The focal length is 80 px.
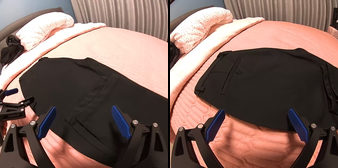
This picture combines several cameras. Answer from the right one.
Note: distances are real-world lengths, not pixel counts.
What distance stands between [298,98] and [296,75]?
6.3cm

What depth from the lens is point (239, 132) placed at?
0.125 metres

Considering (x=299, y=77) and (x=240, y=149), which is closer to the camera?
(x=240, y=149)

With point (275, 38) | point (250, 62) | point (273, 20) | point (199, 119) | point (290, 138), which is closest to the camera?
point (290, 138)

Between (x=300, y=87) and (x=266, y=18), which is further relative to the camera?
(x=266, y=18)

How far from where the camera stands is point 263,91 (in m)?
0.157

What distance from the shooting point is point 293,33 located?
417 millimetres

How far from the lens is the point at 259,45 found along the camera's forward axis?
316 mm

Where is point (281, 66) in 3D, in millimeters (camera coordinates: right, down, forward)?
(70, -45, 196)

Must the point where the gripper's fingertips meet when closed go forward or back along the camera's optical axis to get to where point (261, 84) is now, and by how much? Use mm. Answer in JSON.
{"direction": "forward", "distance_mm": 38}

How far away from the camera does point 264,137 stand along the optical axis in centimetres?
11.3

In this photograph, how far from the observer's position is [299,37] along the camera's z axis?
36.0 centimetres

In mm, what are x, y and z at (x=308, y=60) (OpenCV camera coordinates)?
(172, -77, 202)

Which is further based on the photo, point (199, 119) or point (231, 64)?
point (231, 64)

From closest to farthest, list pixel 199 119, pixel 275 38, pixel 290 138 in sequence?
pixel 290 138
pixel 199 119
pixel 275 38

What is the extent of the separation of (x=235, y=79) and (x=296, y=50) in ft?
0.698

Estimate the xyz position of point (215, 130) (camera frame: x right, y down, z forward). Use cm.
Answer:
(-4.5, 5.3, 7.3)

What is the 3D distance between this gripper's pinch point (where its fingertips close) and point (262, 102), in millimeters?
18

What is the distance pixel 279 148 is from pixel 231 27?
2.371 feet

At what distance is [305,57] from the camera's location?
20.7 centimetres

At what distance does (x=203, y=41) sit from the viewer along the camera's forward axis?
1.404 ft

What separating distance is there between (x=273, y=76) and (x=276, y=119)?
9.5 cm

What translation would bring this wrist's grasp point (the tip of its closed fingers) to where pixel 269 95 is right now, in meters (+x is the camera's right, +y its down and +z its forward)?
(0.026, -0.018, 0.022)

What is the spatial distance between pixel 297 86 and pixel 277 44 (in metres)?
0.238

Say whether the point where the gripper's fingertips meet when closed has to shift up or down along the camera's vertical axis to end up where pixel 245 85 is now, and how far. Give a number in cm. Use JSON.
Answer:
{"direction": "up", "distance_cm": 3.7}

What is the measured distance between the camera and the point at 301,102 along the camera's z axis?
134 millimetres

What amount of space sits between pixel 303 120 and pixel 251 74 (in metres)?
0.146
